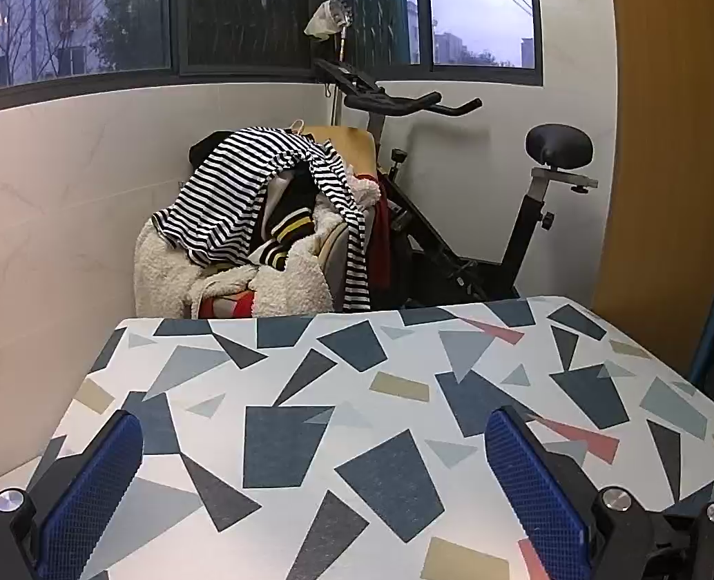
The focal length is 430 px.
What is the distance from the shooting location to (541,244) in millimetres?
1419

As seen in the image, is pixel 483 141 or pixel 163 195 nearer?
pixel 163 195

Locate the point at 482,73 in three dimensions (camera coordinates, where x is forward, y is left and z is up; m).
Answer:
(1.409, -0.491, 0.808)

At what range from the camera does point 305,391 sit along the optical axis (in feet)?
1.910

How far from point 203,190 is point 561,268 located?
1.202m

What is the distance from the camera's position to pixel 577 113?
1.195 meters

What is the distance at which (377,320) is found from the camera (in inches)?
30.92

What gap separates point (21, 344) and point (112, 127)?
65.9 centimetres

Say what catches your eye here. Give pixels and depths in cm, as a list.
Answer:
- table [382, 416]: 53.4 cm
- exercise bike [522, 235]: 119.3 cm

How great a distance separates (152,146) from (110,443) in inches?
48.73

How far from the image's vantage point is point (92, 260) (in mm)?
1024

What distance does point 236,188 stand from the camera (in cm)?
100.9

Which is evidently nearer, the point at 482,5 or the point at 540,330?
the point at 540,330

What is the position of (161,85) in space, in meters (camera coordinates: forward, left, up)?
(1.142, 0.610, 0.659)

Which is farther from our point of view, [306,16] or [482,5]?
[306,16]

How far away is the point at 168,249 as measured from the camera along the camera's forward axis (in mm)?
1030

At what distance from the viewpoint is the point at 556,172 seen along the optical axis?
108.1 cm

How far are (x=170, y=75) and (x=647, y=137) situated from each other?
55.01 inches
